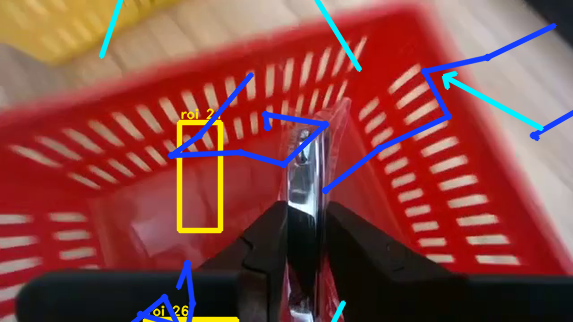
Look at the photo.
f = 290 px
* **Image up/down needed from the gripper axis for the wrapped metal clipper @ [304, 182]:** up
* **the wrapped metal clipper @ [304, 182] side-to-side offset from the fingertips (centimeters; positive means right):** -0.3
